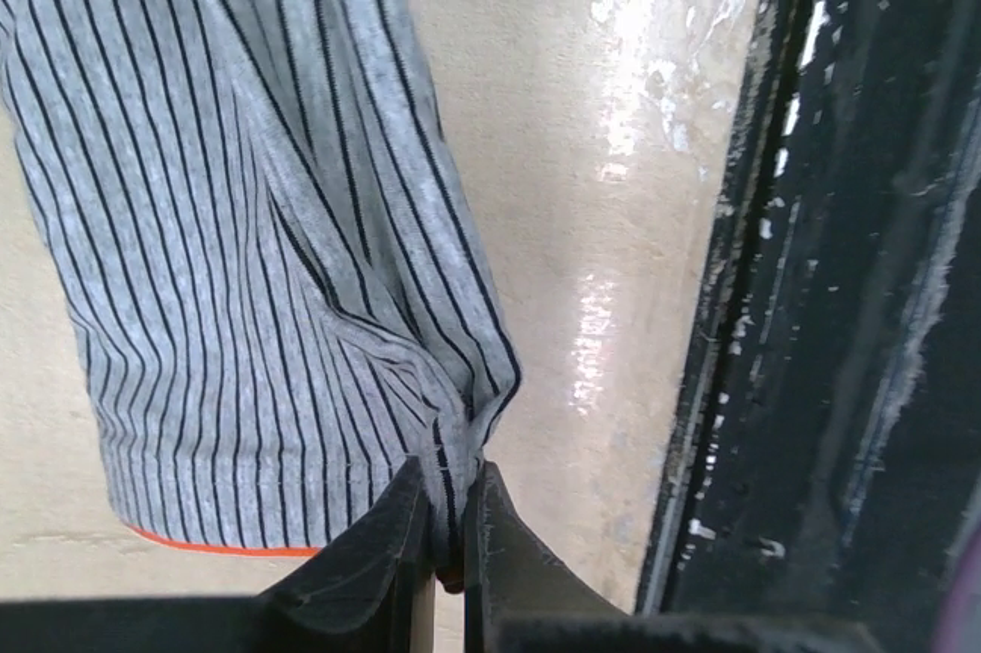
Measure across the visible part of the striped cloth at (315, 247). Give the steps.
True size: about 12.2 cm
Edges: (70, 315), (465, 207)
Size in the image = sqrt((465 - 70)^2 + (315 - 207)^2) = 409 px
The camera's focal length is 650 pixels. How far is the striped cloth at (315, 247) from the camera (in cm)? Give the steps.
Depth = focal length * true size / size in the image = 650 * 12.2 / 409 = 19.4 cm
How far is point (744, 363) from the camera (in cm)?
22.4
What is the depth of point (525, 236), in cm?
20.5
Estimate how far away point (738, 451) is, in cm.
23.4
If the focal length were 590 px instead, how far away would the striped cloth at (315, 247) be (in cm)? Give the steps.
Depth = focal length * true size / size in the image = 590 * 12.2 / 409 = 17.6 cm
